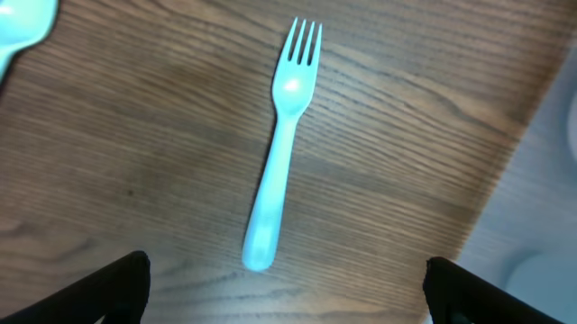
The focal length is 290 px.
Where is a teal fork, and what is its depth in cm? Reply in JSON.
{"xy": [281, 143], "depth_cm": 18.0}
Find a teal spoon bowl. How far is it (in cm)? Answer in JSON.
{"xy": [22, 22], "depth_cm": 15.6}
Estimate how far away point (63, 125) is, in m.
0.172
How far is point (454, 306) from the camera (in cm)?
7.9
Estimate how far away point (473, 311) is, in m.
0.071
